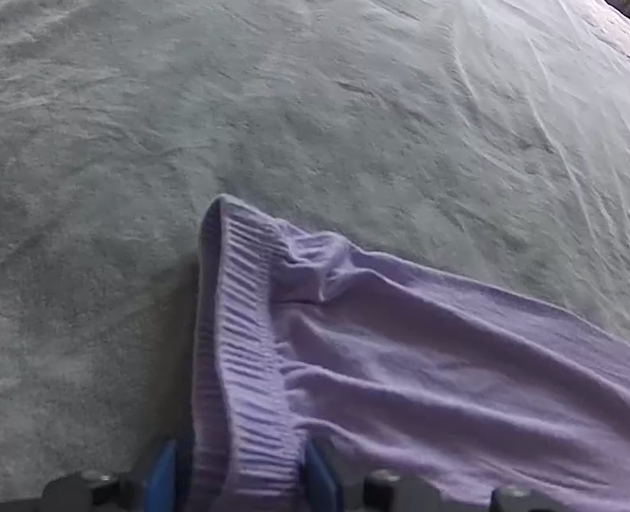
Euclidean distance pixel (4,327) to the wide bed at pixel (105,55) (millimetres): 160
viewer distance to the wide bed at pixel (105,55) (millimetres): 265
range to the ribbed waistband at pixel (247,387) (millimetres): 159
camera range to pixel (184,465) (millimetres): 154
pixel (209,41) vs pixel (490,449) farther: pixel (209,41)
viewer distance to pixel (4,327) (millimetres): 161
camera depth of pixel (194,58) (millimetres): 293
